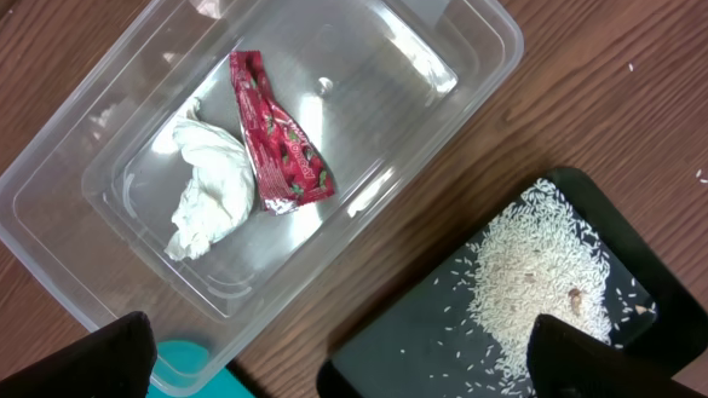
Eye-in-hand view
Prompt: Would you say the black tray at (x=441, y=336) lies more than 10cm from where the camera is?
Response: Yep

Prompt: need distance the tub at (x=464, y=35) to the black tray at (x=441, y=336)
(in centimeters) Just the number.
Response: 25.1

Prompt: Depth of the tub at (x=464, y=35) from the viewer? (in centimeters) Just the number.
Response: 28.6

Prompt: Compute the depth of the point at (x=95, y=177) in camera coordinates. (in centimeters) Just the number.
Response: 33.4

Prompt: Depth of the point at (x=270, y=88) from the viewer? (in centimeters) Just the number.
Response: 32.2

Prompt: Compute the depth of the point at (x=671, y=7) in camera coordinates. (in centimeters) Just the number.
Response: 32.6

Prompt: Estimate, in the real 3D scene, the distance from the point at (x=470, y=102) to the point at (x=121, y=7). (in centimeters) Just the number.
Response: 30.5

